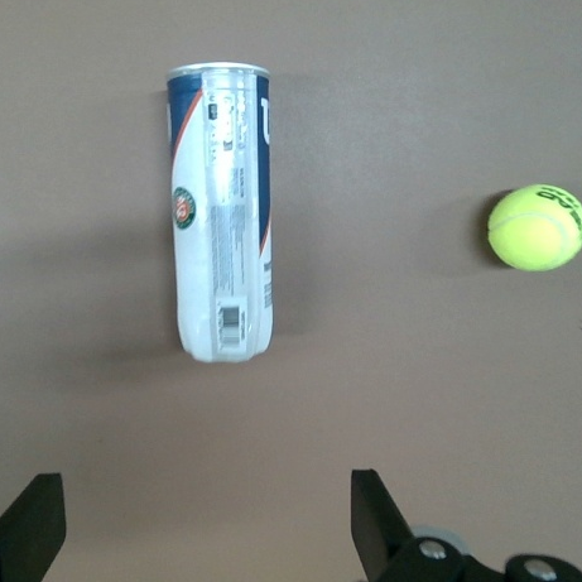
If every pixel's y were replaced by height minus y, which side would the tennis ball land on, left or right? right
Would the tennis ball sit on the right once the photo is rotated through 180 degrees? no
